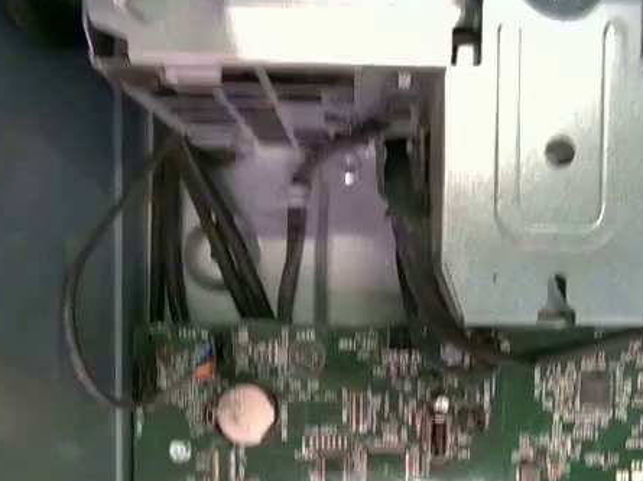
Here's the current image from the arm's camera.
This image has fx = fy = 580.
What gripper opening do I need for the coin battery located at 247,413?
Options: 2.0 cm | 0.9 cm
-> 2.0 cm
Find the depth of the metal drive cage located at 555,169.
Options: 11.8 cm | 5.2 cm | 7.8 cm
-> 11.8 cm
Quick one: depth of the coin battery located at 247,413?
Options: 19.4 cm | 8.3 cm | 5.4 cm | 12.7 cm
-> 19.4 cm
